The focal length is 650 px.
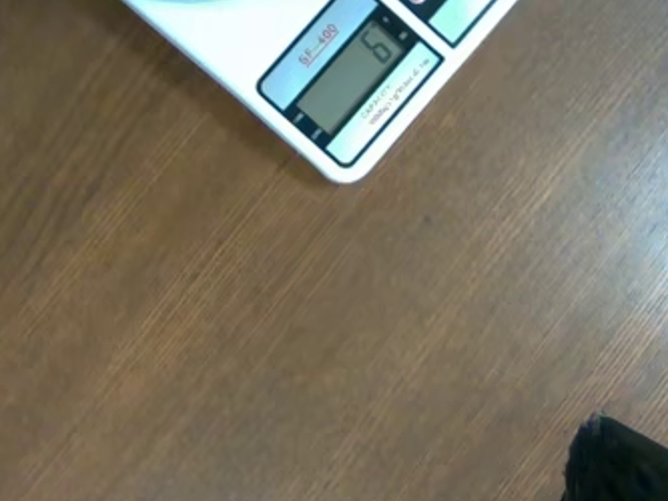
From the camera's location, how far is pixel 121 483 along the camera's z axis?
0.290 m

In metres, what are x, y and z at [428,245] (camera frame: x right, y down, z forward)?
(0.042, -0.003, 0.304)

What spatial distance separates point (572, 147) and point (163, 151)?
191 mm

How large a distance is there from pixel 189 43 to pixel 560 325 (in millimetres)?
209

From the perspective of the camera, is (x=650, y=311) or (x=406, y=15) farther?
(x=650, y=311)

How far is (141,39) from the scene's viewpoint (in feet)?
0.983

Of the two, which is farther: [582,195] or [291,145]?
[582,195]

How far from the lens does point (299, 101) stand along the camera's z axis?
11.15 inches

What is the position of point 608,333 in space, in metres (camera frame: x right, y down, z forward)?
(0.123, 0.037, 0.308)

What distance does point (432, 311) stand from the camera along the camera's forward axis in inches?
11.93

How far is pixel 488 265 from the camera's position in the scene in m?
0.306

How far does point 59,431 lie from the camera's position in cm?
29.0

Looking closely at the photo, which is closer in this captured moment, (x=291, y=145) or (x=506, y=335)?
(x=291, y=145)

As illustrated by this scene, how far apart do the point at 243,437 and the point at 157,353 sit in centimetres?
5.4

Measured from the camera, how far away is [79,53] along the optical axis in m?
0.297

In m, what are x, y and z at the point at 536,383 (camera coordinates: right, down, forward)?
(0.090, 0.060, 0.305)

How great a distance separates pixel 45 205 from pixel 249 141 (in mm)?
101

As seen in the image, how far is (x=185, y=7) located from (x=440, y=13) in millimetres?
114

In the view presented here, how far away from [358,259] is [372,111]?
0.221 feet

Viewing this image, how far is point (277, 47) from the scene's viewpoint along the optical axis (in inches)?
11.06

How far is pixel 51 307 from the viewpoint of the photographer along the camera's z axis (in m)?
0.292
